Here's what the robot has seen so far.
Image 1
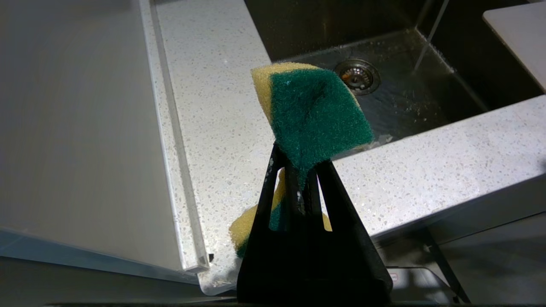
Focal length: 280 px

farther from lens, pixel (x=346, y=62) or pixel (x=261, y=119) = pixel (x=346, y=62)
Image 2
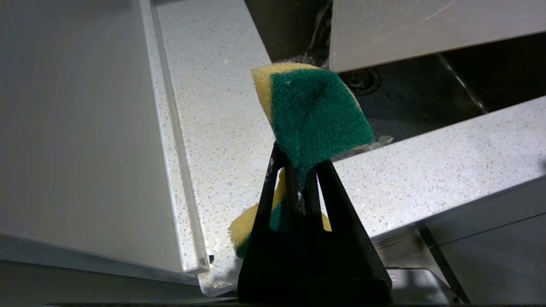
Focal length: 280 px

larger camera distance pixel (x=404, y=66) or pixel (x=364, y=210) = pixel (x=404, y=66)
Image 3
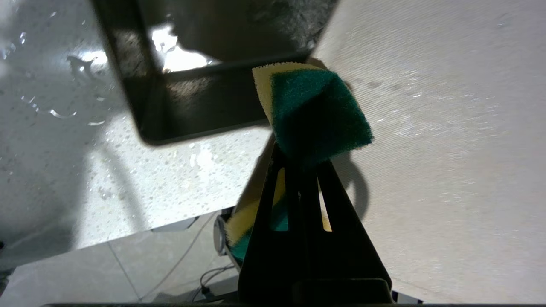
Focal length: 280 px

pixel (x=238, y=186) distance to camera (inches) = 14
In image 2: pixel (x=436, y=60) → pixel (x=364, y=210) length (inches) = 24
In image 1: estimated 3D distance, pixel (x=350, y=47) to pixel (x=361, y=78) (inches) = 4
